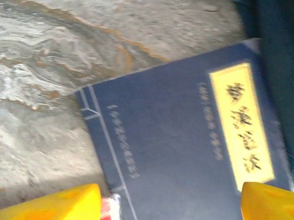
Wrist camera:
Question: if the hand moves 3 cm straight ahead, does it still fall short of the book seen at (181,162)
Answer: yes

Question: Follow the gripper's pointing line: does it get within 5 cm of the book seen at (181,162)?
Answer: yes

